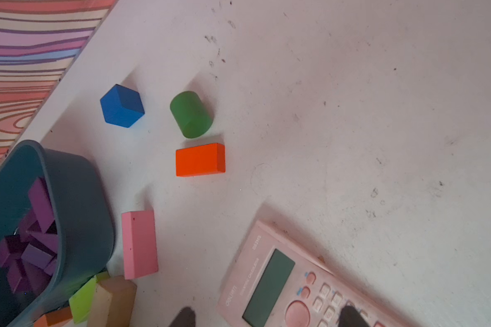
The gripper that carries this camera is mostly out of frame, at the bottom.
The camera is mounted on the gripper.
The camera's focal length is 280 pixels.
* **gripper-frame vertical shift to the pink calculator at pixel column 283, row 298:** Down by 93 mm
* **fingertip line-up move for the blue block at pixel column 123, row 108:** Left by 156 mm / up by 4 mm
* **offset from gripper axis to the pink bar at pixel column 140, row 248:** Left by 128 mm / down by 108 mm
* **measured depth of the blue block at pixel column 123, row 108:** 300 mm
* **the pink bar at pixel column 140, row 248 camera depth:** 280 mm
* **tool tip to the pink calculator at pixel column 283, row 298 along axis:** 86 mm
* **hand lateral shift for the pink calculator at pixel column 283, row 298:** Right by 12 mm
